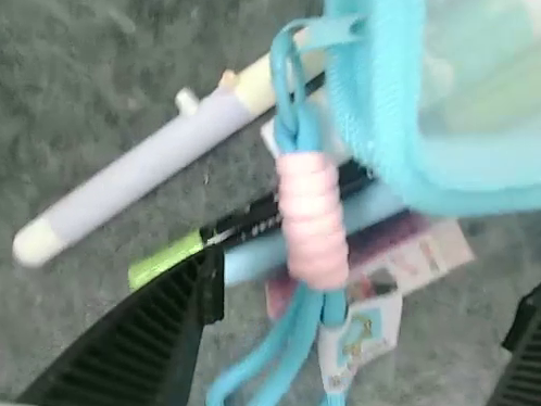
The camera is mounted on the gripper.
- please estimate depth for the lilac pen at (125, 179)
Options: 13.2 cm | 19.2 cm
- 13.2 cm
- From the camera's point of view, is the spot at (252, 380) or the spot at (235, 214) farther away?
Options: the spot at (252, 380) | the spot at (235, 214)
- the spot at (252, 380)
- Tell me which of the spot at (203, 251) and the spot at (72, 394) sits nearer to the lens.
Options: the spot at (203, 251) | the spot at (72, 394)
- the spot at (72, 394)
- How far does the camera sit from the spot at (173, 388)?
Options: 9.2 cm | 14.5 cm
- 9.2 cm
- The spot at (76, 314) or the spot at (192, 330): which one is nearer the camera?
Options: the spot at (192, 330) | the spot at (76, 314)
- the spot at (192, 330)
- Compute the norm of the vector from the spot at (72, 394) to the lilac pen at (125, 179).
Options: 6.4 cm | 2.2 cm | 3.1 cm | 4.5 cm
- 6.4 cm
